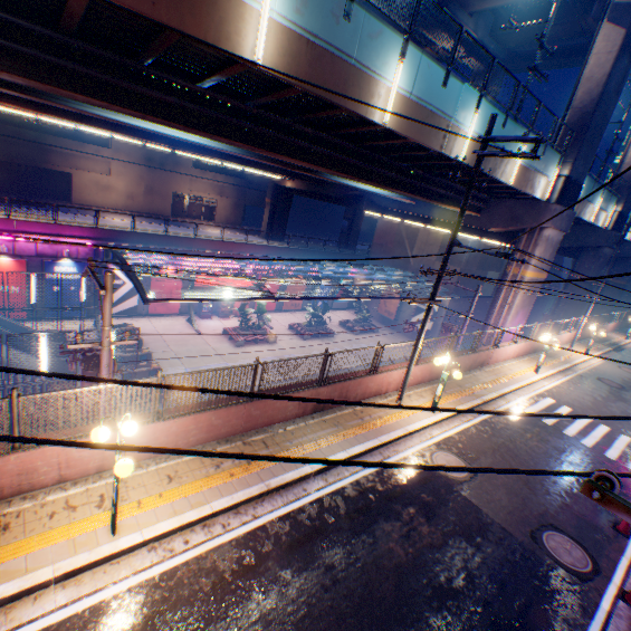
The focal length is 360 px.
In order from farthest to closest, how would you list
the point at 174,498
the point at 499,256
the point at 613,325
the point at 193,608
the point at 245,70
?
the point at 613,325, the point at 499,256, the point at 245,70, the point at 174,498, the point at 193,608

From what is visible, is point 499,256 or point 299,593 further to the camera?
point 499,256

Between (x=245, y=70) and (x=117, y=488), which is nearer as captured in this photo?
(x=117, y=488)

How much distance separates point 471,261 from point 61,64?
119 ft

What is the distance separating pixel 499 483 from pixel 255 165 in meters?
28.8

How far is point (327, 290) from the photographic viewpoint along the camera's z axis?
42.7m

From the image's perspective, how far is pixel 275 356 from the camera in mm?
28817

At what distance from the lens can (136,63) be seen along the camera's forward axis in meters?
9.77

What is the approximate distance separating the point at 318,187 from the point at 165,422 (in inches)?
1287

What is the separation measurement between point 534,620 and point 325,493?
4703 millimetres

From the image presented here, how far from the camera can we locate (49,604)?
5.57 metres

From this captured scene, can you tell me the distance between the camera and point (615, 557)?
9.18 meters

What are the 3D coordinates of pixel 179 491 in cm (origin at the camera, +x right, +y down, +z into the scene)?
(-298, 384, 779)

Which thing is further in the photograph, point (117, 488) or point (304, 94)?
point (304, 94)

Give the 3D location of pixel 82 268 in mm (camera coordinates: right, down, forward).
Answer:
(-17236, -3485, 26035)

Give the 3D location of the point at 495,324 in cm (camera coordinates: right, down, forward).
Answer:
(1225, 58, 2460)

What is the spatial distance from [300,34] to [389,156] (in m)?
9.12

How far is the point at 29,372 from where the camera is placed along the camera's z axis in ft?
8.15

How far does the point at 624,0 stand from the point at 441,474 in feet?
85.0

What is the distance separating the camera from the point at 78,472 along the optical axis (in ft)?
24.4

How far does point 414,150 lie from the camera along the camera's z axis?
601 inches

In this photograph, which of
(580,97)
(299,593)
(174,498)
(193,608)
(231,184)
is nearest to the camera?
(193,608)

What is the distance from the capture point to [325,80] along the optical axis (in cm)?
1008
